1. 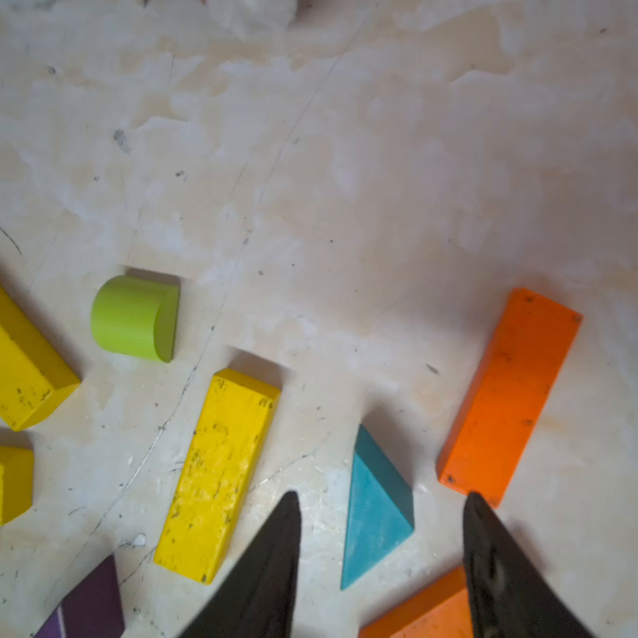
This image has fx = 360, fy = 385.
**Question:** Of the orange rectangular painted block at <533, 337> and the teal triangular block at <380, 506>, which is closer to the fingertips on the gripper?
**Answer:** teal triangular block

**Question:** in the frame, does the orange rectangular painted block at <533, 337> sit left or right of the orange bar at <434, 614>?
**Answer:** right

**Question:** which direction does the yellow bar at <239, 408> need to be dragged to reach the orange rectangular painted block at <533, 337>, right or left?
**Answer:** right

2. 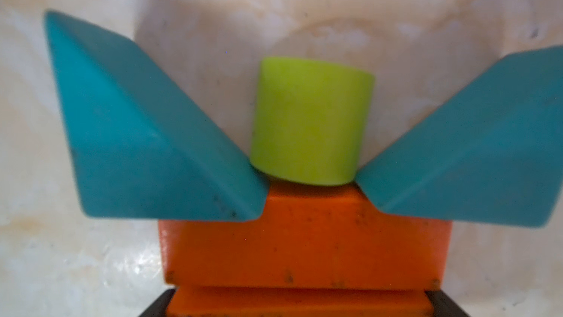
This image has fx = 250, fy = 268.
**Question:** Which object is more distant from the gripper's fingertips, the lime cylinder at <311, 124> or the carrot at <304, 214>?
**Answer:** lime cylinder

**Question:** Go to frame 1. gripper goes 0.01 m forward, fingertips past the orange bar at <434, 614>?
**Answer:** no

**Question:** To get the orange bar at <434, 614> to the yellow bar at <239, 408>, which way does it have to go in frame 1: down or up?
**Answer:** up

